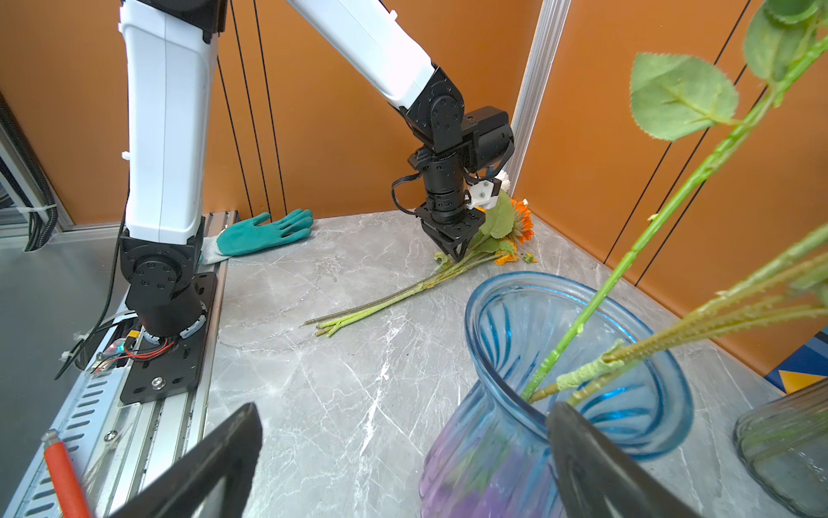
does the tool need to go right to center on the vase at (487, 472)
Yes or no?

Yes.

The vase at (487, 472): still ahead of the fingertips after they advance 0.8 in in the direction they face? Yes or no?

Yes.

